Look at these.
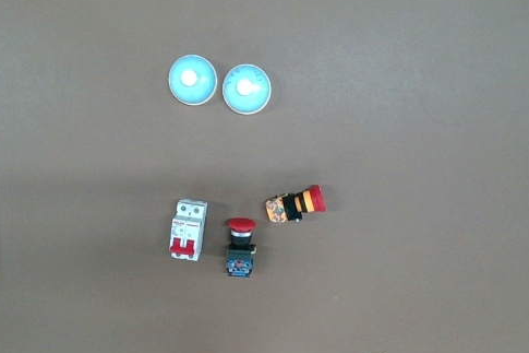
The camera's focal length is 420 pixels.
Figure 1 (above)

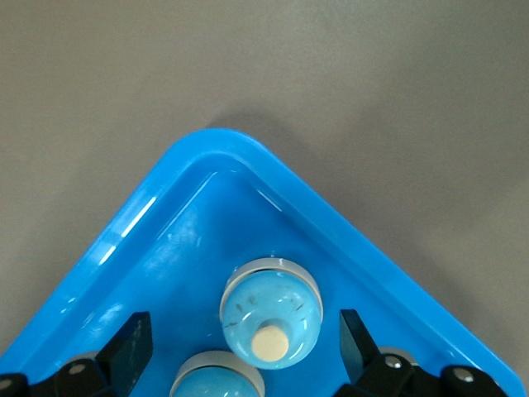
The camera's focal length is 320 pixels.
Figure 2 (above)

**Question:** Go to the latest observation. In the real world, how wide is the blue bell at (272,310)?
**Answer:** 6 cm

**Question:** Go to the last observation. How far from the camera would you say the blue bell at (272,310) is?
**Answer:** 17 cm

